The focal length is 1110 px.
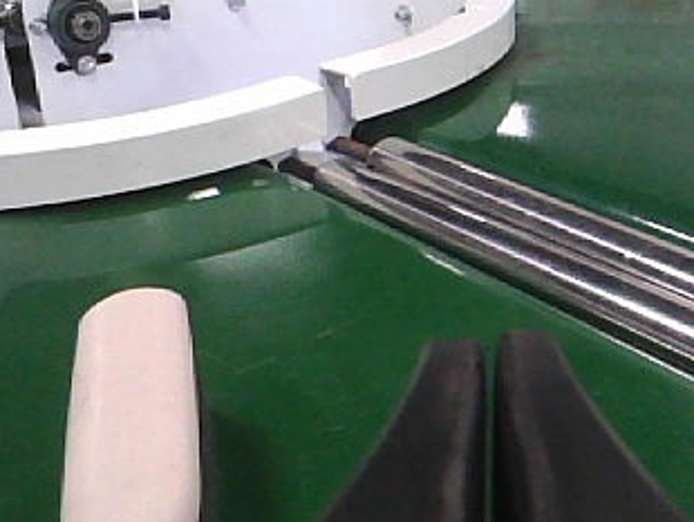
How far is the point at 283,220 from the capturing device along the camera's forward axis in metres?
0.60

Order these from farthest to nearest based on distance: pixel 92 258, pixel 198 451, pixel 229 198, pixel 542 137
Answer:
pixel 542 137, pixel 229 198, pixel 92 258, pixel 198 451

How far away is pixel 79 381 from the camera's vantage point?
0.38 m

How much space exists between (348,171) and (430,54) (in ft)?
0.42

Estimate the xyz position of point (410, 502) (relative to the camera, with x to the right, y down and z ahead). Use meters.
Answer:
(0.005, 0.018, 0.087)

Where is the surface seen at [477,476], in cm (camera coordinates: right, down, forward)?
(1.2, 1.9, 9.9)

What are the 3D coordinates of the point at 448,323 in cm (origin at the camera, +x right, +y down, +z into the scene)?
(4.5, 2.8, 49.2)

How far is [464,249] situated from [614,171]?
129 mm

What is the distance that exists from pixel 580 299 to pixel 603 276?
0.082ft

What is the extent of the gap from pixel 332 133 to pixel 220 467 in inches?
12.58

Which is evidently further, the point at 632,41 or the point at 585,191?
the point at 632,41

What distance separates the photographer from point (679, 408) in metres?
0.42

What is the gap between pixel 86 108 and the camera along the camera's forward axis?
116.4 cm

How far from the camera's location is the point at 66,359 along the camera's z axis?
498mm

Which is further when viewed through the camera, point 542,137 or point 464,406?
point 542,137

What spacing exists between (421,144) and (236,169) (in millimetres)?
116

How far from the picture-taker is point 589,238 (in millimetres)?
557

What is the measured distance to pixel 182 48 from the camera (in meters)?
1.16

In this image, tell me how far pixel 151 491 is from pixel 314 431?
0.12 meters

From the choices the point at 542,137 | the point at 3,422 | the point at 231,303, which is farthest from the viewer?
the point at 542,137

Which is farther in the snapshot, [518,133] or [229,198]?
[518,133]

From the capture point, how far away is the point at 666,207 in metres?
0.58

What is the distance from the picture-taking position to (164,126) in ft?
2.10
